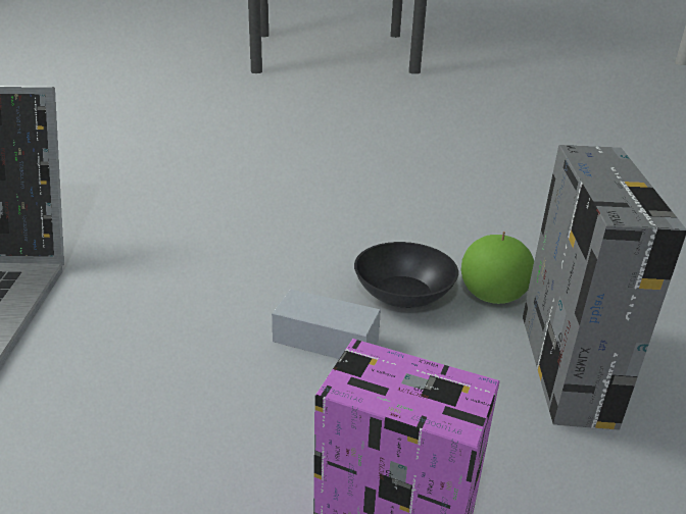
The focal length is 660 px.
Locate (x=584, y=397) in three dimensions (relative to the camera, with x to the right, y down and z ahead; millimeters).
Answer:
(211, 123, 590)

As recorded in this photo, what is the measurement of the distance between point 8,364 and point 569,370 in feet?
1.757

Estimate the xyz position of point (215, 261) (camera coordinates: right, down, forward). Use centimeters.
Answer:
(-16.2, 0.6, 83.4)

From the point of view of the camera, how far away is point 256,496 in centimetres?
52.9

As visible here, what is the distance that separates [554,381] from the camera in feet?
2.008

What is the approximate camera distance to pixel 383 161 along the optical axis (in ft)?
3.697

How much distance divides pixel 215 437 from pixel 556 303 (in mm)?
333

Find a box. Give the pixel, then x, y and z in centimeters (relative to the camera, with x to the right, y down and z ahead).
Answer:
(597, 284), at (20.0, 2.1, 53.1)

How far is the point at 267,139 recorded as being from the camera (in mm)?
1204

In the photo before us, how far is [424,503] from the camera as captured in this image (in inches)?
16.10

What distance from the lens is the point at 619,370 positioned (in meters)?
0.573

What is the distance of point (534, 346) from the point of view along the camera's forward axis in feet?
2.268

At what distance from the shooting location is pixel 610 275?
526 mm

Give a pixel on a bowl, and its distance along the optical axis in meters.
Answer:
(405, 273), 0.811 meters
